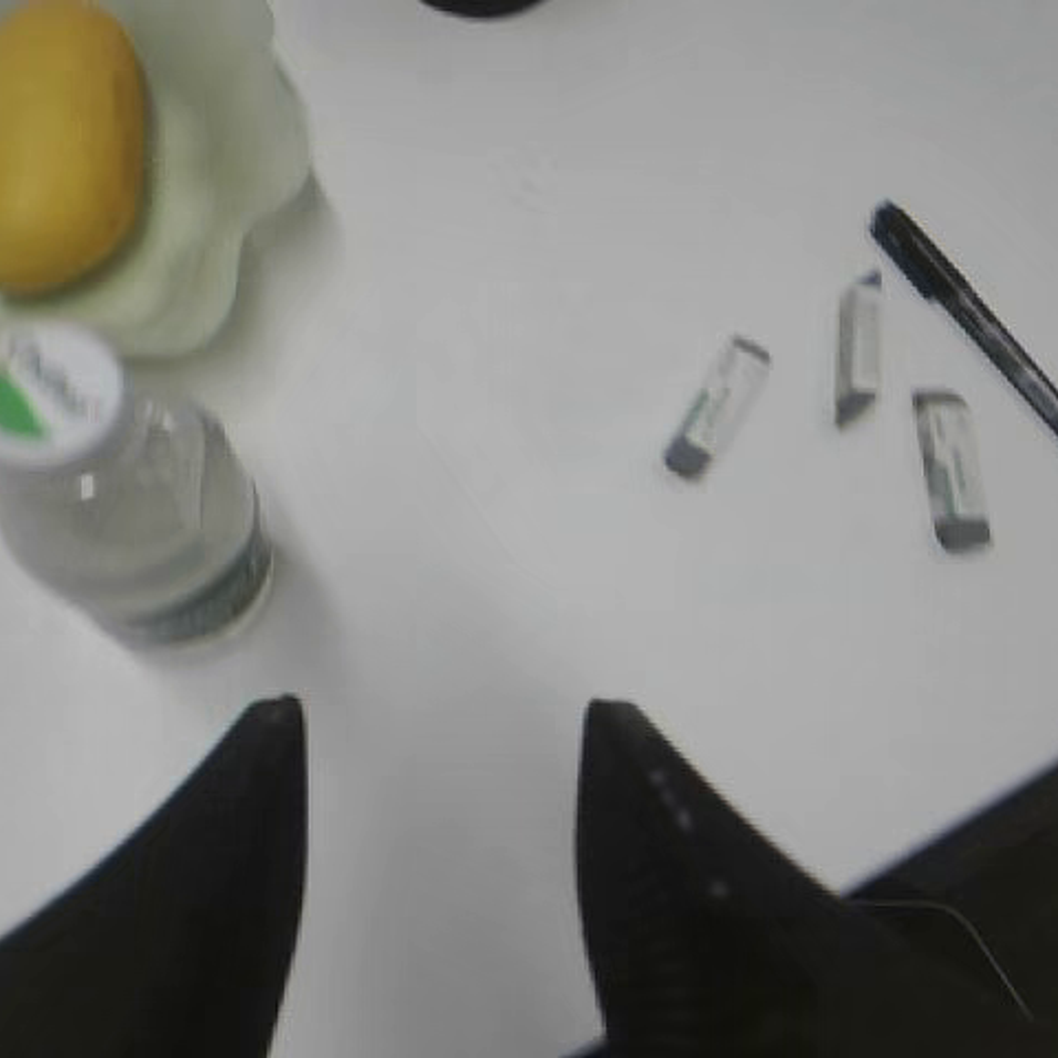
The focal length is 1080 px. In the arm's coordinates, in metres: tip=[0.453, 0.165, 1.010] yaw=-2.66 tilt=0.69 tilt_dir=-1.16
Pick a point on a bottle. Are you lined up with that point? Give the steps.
Bottle: at (133, 519)
Spot straight below the gripper: (384, 837)
Error right in the image ≈ -0.061 m
Error up in the image ≈ 0.067 m
Image right, in the arm's axes = (cos(yaw), sin(yaw)) = (cos(-2.66), sin(-2.66)) = (-0.886, -0.463)
Image up, in the arm's axes = (-sin(yaw), cos(yaw)) = (0.463, -0.886)
Move = error right × image right + error up × image up = -0.061 × (-0.886, -0.463) + 0.067 × (0.463, -0.886) = (0.085, -0.031) m
Goal = tip + move = (0.453, 0.165) + (0.085, -0.031) = (0.538, 0.134) m
Distance to move = √(0.085² + (-0.031)²) = 0.090 m
Lined up (within 0.02 m)? 0.090 ≥ 0.02, so no
